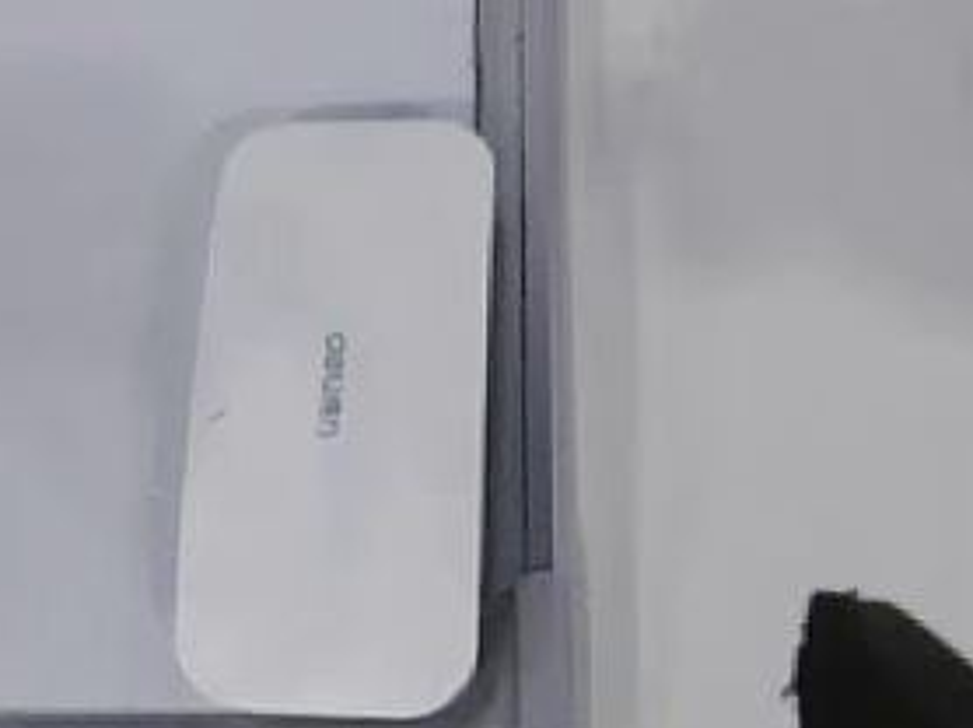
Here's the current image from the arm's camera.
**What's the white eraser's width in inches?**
~2.4 inches

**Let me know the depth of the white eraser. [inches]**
~13.5 inches

